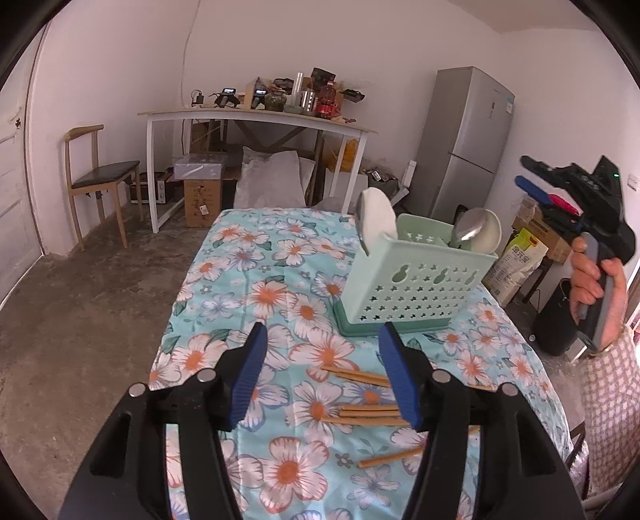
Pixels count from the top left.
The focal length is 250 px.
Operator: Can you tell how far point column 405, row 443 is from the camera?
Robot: 17.6 centimetres
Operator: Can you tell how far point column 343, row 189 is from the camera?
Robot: 189.0 centimetres
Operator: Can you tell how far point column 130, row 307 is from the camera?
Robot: 76.2 centimetres
